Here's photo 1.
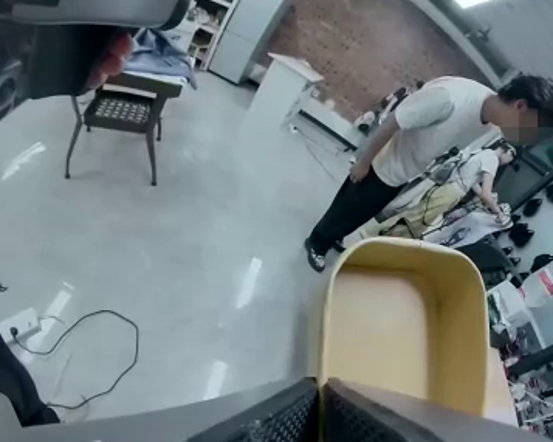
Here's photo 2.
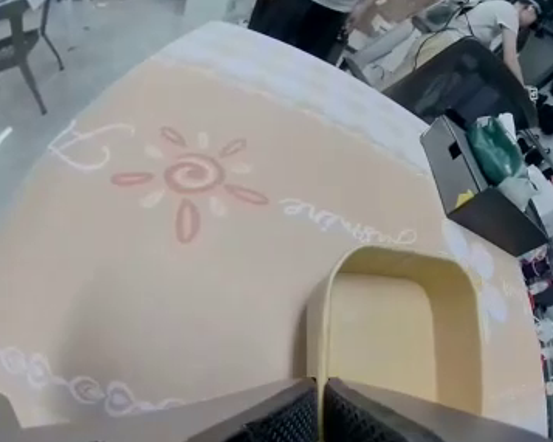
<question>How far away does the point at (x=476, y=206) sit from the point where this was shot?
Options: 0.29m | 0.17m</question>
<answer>0.29m</answer>
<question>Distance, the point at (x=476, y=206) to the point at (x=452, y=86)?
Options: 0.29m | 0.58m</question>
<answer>0.58m</answer>
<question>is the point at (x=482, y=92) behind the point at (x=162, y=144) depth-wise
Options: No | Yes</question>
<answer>Yes</answer>
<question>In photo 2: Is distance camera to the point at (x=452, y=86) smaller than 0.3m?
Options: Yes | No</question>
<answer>No</answer>
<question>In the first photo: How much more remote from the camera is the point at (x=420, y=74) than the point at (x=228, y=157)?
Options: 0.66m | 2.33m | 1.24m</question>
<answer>1.24m</answer>
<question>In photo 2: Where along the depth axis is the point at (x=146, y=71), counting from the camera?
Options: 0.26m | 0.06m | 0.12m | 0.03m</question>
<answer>0.26m</answer>
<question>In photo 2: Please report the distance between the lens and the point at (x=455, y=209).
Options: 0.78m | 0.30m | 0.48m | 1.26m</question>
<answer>0.30m</answer>
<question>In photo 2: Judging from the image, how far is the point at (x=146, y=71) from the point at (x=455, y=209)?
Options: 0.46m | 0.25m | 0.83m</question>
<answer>0.46m</answer>
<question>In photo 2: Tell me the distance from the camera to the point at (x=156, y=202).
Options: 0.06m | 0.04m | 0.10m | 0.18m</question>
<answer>0.18m</answer>
